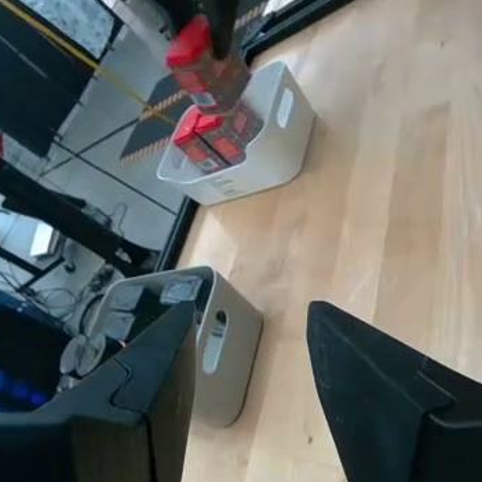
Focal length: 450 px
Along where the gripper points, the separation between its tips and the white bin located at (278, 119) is 43.8 centimetres.
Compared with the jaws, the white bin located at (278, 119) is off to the right.
